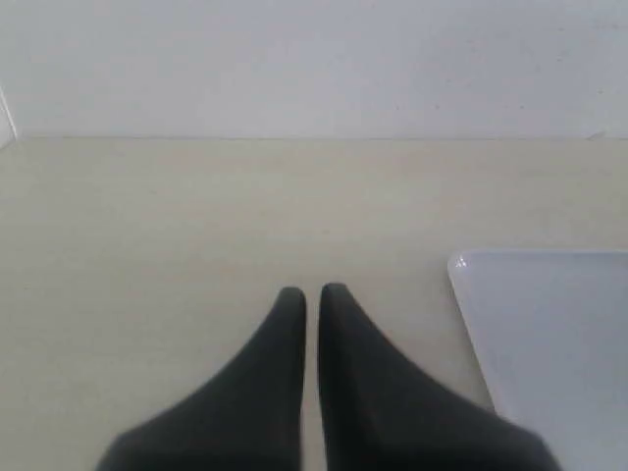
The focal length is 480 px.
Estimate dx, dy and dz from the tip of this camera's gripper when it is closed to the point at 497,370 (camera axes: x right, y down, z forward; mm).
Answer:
(126, 76, 216)

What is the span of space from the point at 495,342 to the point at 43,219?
456mm

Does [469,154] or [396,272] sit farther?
[469,154]

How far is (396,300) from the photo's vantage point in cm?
39.9

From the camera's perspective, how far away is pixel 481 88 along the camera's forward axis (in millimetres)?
637

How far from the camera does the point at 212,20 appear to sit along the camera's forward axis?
593 millimetres

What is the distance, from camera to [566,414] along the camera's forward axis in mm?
306

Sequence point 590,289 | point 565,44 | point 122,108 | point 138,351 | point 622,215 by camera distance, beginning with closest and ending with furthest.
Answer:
point 138,351 < point 590,289 < point 622,215 < point 565,44 < point 122,108

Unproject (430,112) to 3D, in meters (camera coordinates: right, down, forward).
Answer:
(0.161, -0.138, 0.660)

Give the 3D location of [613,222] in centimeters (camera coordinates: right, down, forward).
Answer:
(30.7, 0.9, 49.6)

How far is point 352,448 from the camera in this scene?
0.206ft

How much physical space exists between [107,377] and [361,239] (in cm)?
25.1

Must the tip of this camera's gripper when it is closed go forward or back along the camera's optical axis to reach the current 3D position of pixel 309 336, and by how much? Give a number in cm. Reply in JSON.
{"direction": "forward", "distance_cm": 25.0}

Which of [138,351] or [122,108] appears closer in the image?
[138,351]

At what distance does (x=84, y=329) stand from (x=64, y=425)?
0.283 feet

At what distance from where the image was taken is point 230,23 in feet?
1.953

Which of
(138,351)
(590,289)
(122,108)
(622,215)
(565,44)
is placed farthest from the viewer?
(122,108)

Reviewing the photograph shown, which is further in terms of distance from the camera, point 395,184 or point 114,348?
point 395,184

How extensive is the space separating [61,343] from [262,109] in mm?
401

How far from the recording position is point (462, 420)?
0.061m

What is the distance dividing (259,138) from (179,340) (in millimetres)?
381

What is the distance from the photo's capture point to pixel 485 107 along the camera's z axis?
0.653 metres

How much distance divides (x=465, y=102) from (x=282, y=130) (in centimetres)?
25.2

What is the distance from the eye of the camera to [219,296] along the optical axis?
1.336 feet

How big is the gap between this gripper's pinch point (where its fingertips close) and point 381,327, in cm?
26.4

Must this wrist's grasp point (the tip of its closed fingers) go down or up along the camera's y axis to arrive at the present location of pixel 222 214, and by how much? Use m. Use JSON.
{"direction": "up", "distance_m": 0.031}

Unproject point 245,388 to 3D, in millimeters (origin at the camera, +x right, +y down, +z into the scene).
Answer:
(-10, 25, 71)
